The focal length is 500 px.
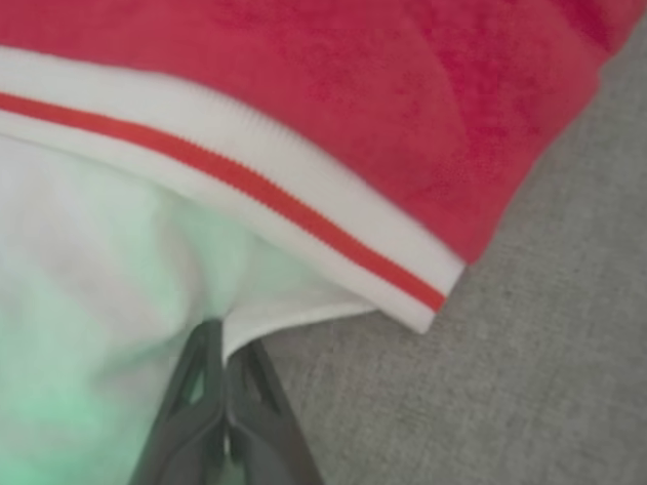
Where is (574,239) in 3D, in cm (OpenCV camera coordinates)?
(5.0, -0.1, 11.1)

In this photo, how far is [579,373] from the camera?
10.6 centimetres

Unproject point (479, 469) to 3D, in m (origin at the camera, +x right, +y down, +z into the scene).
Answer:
(0.030, 0.044, 0.102)

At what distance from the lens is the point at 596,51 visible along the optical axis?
0.110 meters

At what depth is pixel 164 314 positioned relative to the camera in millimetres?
87

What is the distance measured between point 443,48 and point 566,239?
4.6cm

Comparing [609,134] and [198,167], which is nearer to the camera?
[198,167]

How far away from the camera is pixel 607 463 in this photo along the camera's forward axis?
0.335 feet

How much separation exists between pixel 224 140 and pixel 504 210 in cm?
6.1

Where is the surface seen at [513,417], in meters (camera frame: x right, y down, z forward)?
(0.036, 0.034, 0.104)

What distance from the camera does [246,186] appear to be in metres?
0.089

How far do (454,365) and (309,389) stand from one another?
1.16 inches

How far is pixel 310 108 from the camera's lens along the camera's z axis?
0.093 m

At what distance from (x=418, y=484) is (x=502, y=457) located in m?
0.017

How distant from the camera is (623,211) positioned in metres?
0.112

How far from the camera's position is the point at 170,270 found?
8.8cm

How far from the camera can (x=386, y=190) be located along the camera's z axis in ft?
0.318

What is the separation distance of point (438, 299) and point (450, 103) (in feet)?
0.123

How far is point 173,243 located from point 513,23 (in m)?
0.077
